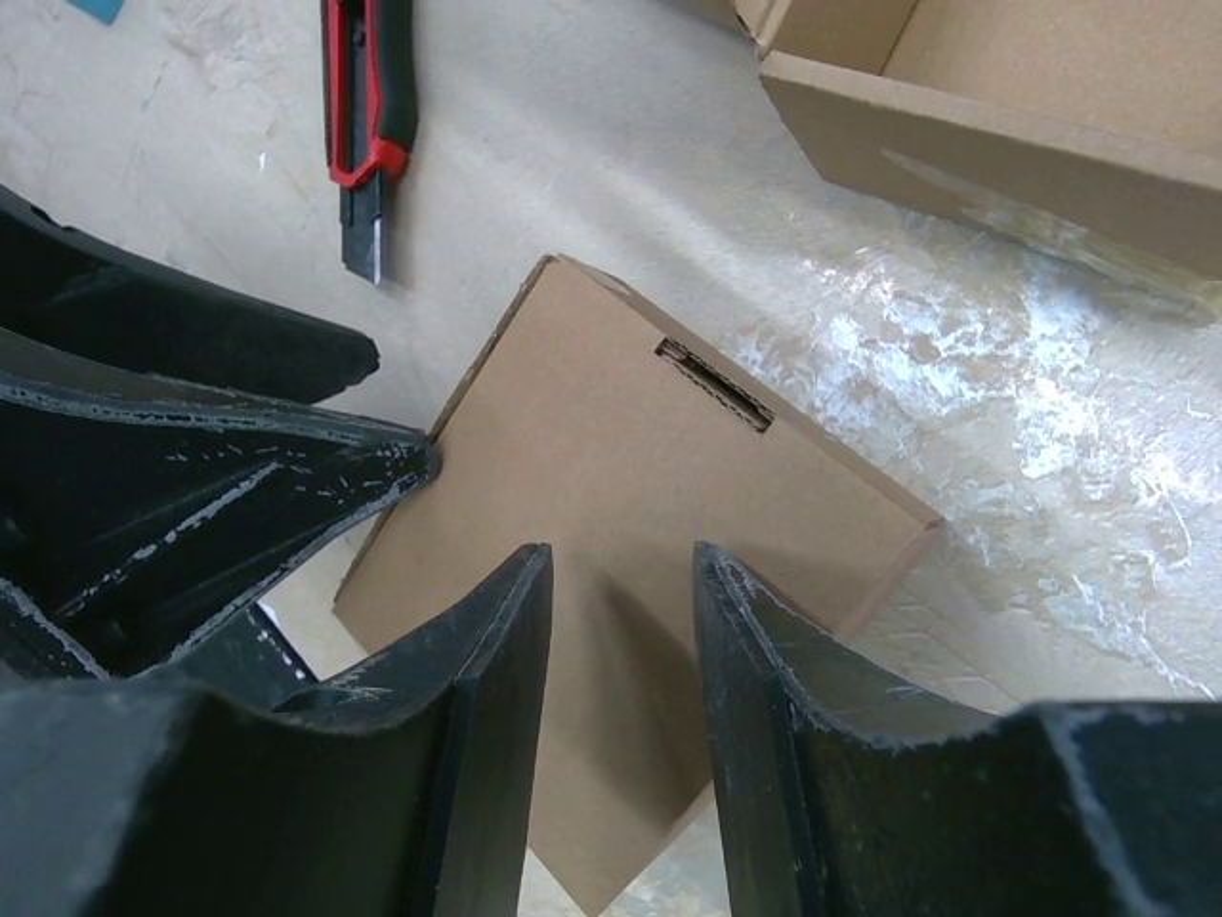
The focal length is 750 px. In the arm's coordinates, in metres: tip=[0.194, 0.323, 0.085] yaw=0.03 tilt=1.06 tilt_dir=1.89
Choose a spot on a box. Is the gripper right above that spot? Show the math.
Box: pixel (600, 434)
Where the gripper would land: (642, 560)
Offset right in the picture: about -0.010 m
Offset up in the picture: about 0.027 m
Picture right, in the arm's axes = (cos(yaw), sin(yaw)) = (cos(0.03), sin(0.03)) = (1.000, 0.030)
Picture up, in the arm's axes = (-sin(yaw), cos(yaw)) = (-0.030, 1.000)
Move = offset right * picture right + offset up * picture up = -0.010 * (1.000, 0.030) + 0.027 * (-0.030, 1.000) = (-0.011, 0.027) m
New position = tip + move = (0.194, 0.323) + (-0.011, 0.027) = (0.183, 0.350) m
Length of the move = sqrt((-0.011)^2 + 0.027^2) = 0.029 m
Lined up (within 0.02 m)? 0.029 >= 0.02, so no
